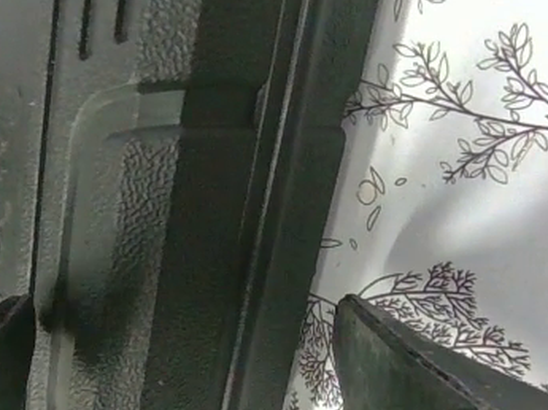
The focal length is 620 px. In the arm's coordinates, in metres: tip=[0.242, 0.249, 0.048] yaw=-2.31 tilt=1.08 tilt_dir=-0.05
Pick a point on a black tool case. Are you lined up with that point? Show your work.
Black tool case: pixel (145, 11)
Going straight down, the gripper lands at: (182, 307)
Gap right in the picture ≈ 0.021 m (measured parallel to the ground, though from here the point appears left of the landing spot)
Gap up in the picture ≈ 0.062 m
Picture right, in the arm's axes = (cos(yaw), sin(yaw)) = (cos(-2.31), sin(-2.31)) = (-0.674, -0.739)
Picture up, in the arm's axes = (-sin(yaw), cos(yaw)) = (0.739, -0.674)
Move = gap right · picture right + gap up · picture up = 0.021 · (-0.674, -0.739) + 0.062 · (0.739, -0.674) = (0.032, -0.057) m
New position = tip + move = (0.242, 0.249) + (0.032, -0.057) = (0.274, 0.192) m
Distance to move = √(0.032² + (-0.057)²) = 0.065 m
Lined up (within 0.02 m)? 0.065 ≥ 0.02, so no
